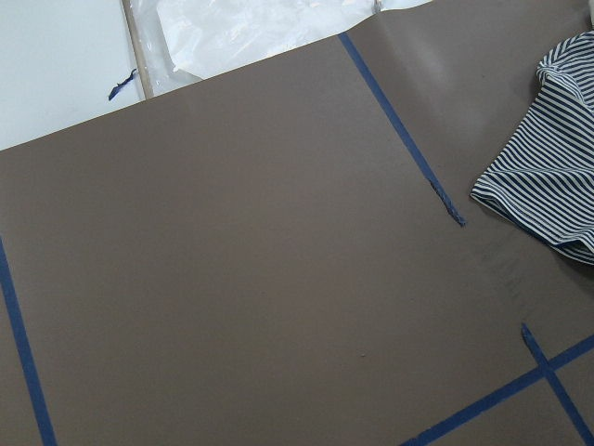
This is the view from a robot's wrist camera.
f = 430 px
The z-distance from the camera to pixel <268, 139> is 17.4 inches.
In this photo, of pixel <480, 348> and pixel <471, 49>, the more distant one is pixel <471, 49>.
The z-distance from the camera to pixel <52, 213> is 16.0 inches.
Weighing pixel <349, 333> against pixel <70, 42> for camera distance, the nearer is pixel <349, 333>.
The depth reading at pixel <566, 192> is 17.4 inches.
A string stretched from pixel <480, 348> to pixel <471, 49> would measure 13.1 inches.
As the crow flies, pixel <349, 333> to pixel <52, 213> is 11.7 inches.
